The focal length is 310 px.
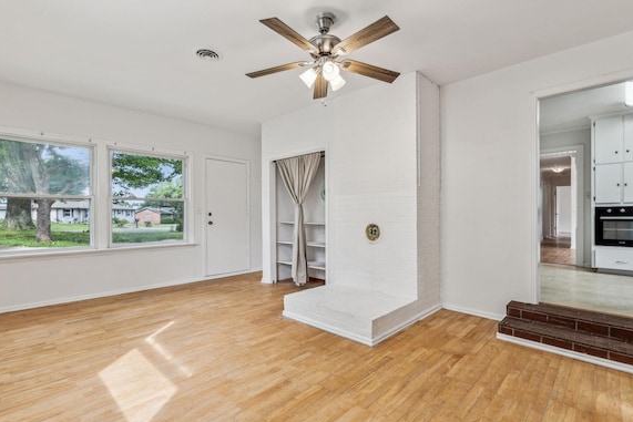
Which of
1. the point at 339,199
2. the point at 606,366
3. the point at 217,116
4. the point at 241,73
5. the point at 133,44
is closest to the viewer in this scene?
the point at 606,366

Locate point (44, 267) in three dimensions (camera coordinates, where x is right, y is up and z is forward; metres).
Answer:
(-3.35, -0.70, 3.81)

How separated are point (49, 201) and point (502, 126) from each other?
5.45 metres

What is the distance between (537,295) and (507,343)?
73 cm

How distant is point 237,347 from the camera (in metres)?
2.61

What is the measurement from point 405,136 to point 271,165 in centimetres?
236

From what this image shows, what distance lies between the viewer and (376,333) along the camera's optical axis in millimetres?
2710

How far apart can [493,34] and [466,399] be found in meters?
2.82

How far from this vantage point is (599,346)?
7.61ft

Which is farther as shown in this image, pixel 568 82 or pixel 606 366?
pixel 568 82

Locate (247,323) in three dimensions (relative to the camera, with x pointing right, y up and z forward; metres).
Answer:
(-0.71, -1.17, 3.16)

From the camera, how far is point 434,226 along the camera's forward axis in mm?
3587

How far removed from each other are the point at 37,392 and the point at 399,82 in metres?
4.03

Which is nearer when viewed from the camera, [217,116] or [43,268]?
[43,268]

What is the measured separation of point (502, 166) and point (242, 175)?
4162 mm

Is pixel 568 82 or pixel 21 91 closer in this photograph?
pixel 568 82

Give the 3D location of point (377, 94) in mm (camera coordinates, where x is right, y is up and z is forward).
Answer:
(711, 1352, 3649)

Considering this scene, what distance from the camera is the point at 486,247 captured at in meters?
3.38

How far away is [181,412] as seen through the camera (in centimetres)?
176

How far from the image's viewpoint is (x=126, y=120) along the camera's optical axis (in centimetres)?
448

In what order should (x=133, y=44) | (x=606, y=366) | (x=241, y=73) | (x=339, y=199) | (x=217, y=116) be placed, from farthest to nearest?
(x=217, y=116) > (x=339, y=199) > (x=241, y=73) > (x=133, y=44) > (x=606, y=366)

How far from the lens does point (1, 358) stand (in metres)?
2.42

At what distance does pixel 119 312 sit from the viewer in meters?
3.53
